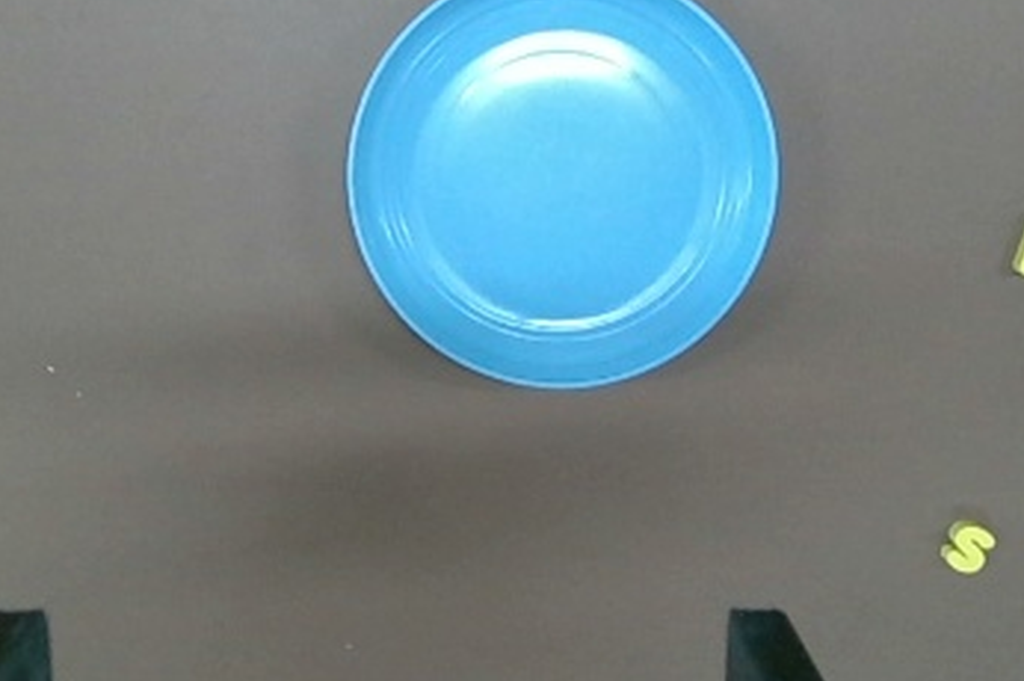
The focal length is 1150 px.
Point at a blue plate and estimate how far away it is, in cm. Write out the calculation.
Location: (563, 146)
Edge pixels: (347, 174), (776, 174)
Apparent size = 776 − 347 = 429 px
Actual size ≈ 19.7 cm
Distance = focal length × actual size / apparent size = 1150 × 19.7 / 429 = 52.8 cm
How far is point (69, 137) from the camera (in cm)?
54.8
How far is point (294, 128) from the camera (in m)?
0.55
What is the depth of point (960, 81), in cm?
55.0
